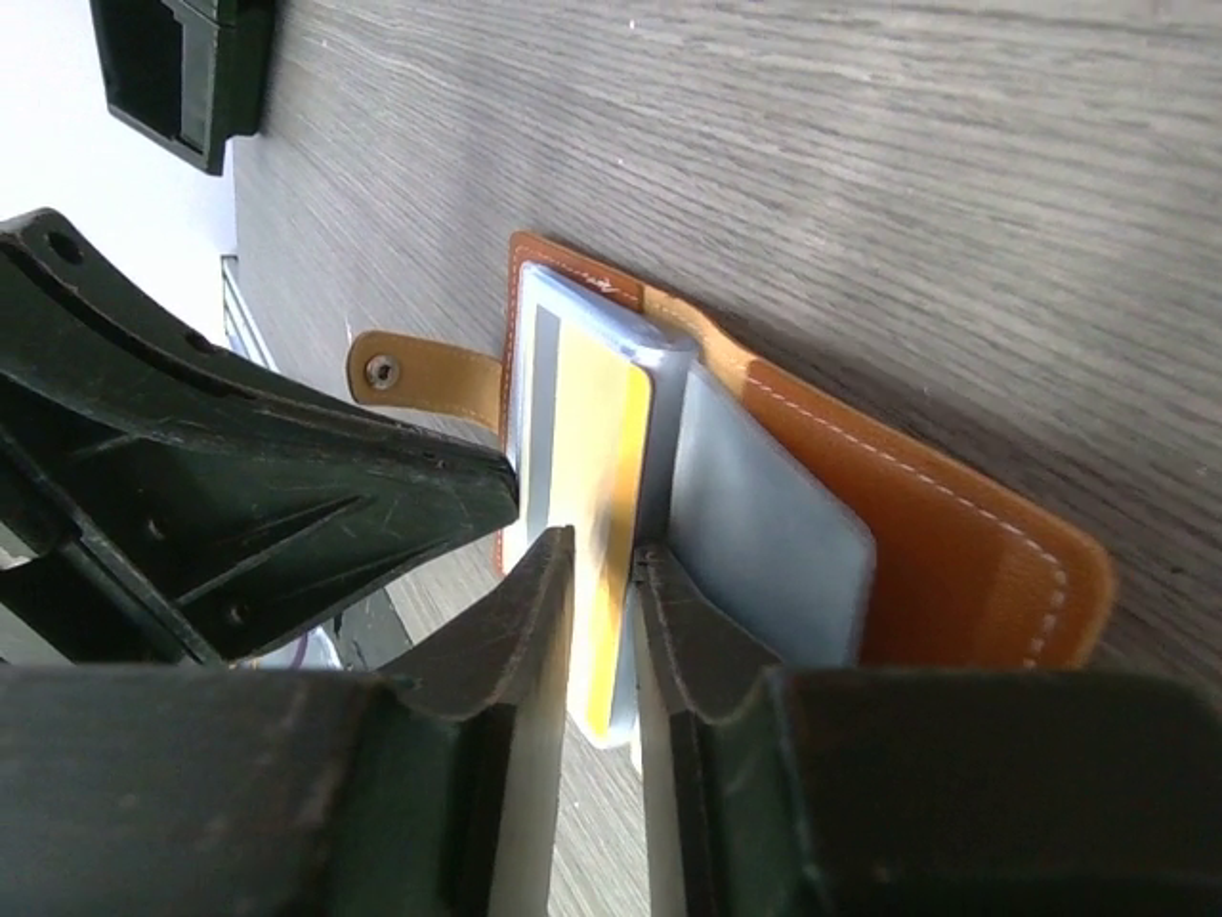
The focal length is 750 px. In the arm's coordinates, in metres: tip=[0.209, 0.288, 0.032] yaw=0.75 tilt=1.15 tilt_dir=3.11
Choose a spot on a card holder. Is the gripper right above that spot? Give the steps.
Card holder: at (986, 581)
Going straight down, the gripper lands at: (614, 545)
Gap right in the image ≈ 0.073 m
Gap up in the image ≈ 0.012 m (measured in the arm's xy plane; from this camera angle, the point appears below the landing spot)
Image right, in the arm's axes = (cos(yaw), sin(yaw)) = (cos(0.75), sin(0.75)) = (0.732, 0.682)
Image up, in the arm's axes = (-sin(yaw), cos(yaw)) = (-0.682, 0.732)
Move = gap right · image right + gap up · image up = 0.073 · (0.732, 0.682) + 0.012 · (-0.682, 0.732) = (0.045, 0.059) m
Goal = tip + move = (0.209, 0.288) + (0.045, 0.059) = (0.254, 0.347) m
Length of the move = √(0.045² + 0.059²) = 0.074 m
Lined up (within 0.02 m)? 0.074 ≥ 0.02, so no
